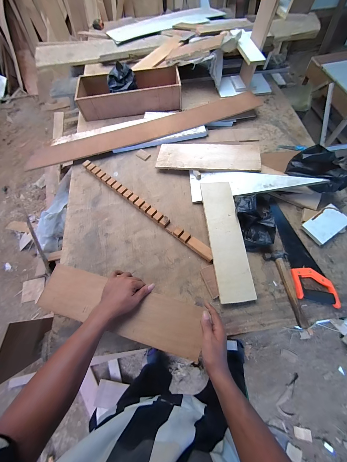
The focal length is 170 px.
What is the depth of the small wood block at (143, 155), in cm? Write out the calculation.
Edges: (137, 151), (148, 158)
Real size ~ 6.9 cm
Size in the image = sqrt((148 - 137)**2 + (158 - 151)**2) = 13 px
Distance = focal length * real size / size in the image = 170 * 6.9 / 13 = 90.2 cm
